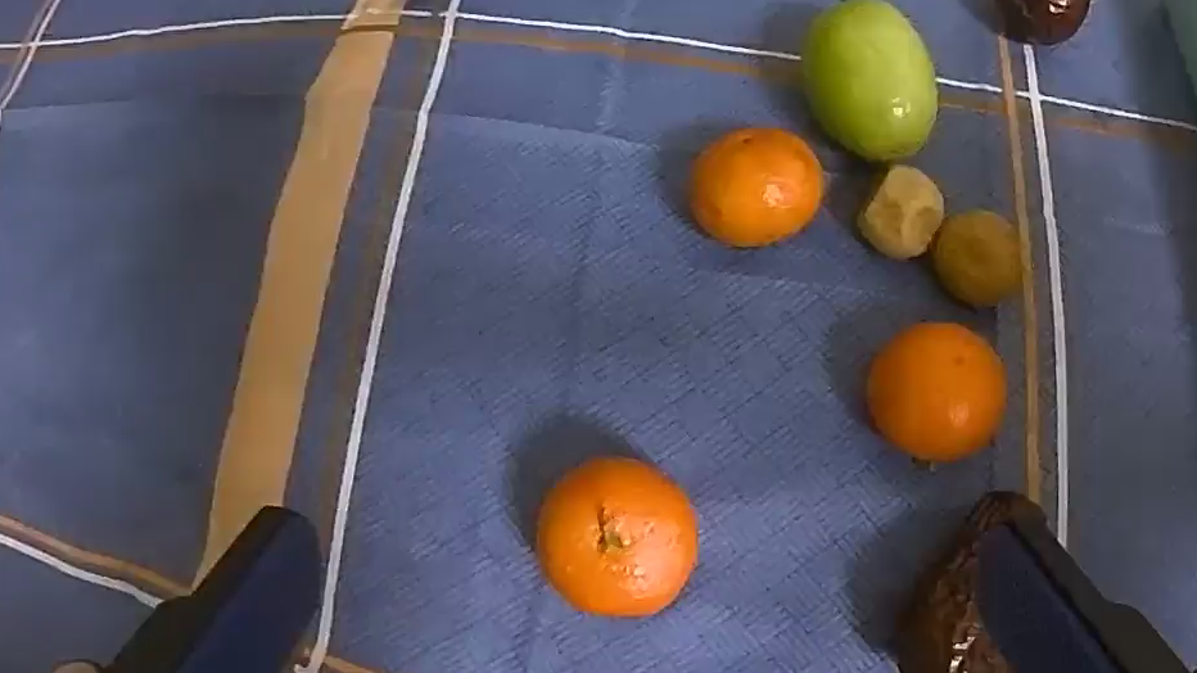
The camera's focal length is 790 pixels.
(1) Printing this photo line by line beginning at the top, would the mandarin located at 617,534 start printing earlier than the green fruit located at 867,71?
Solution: No.
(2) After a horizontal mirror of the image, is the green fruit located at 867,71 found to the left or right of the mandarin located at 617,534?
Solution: Left.
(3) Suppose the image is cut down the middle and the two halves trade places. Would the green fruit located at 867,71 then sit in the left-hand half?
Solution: Yes.
